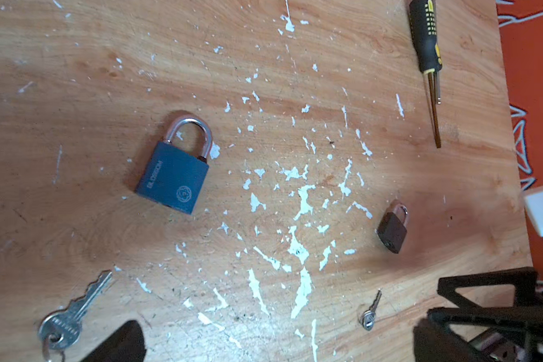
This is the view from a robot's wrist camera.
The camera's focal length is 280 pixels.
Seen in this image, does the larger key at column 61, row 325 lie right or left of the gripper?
left
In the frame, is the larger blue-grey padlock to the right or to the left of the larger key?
right
